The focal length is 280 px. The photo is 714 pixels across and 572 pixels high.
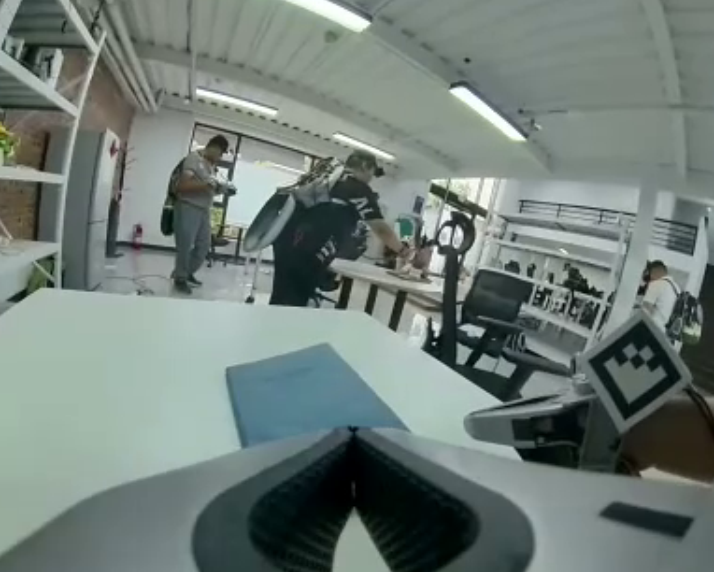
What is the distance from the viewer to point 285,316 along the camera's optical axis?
63.0cm

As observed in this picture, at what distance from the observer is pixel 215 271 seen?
4.027 metres

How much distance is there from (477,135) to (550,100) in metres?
1.408

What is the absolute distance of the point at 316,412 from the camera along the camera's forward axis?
0.928 ft

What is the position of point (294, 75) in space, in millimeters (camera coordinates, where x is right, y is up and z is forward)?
(-792, 2735, 3122)

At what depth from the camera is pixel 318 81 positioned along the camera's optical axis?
319.8cm

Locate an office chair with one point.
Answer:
[496,311]

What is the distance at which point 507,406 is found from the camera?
10.09 inches

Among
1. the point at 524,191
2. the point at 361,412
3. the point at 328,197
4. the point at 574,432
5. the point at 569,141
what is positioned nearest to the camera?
the point at 574,432

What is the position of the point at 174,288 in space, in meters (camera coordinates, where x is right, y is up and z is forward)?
(-2.087, -0.025, 2.885)

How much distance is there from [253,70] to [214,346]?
4.116 meters

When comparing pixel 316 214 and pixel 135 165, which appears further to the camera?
pixel 135 165

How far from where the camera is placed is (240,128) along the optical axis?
4.682m

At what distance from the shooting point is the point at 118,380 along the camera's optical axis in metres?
0.266

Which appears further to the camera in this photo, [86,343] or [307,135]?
[307,135]

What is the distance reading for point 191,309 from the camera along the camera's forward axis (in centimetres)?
53.6

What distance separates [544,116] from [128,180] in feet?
20.333

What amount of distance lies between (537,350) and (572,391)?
148.99 inches
